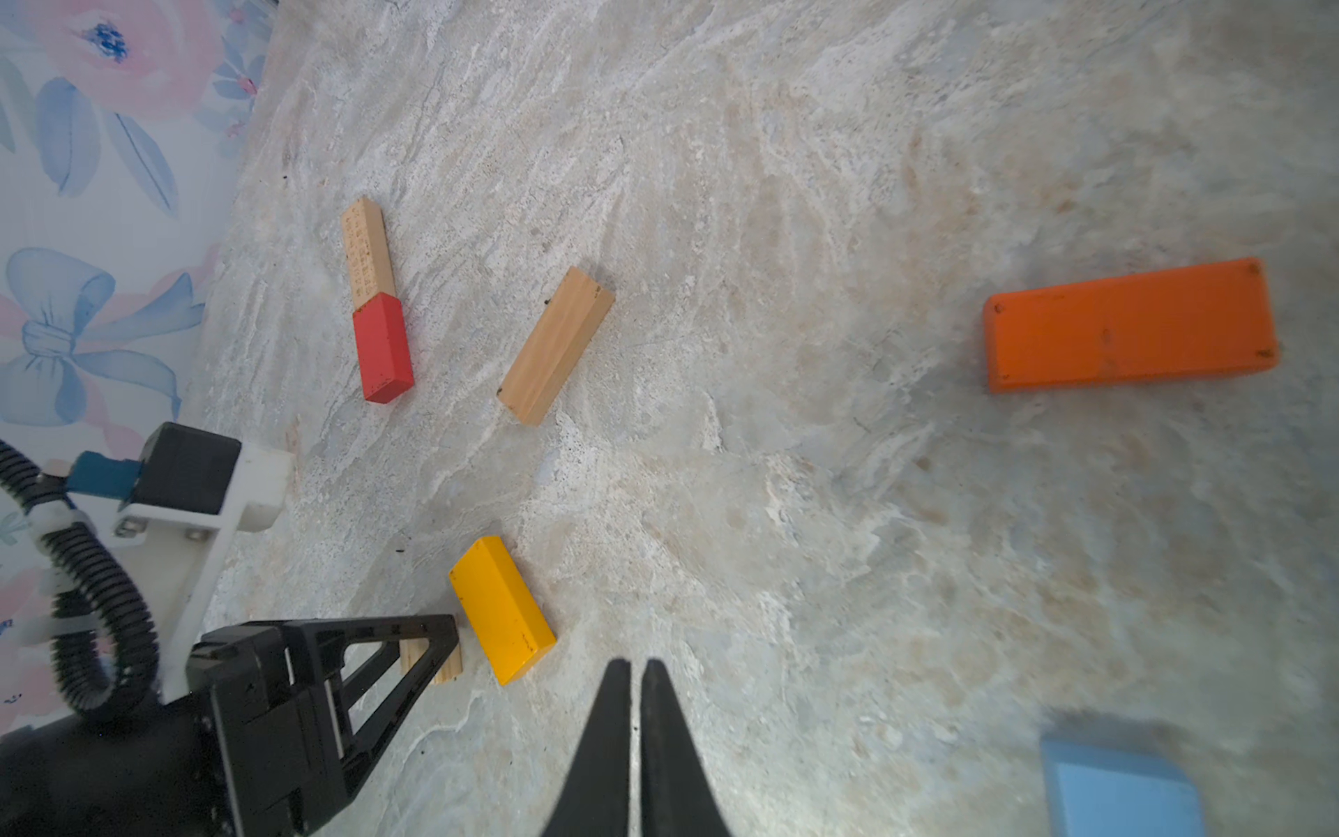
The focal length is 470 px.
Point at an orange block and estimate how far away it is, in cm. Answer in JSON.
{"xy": [1188, 321], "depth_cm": 13.7}
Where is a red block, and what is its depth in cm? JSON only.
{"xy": [379, 321], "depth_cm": 29.8}
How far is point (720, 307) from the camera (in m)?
0.22
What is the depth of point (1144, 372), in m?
0.14
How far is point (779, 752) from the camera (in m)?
0.18
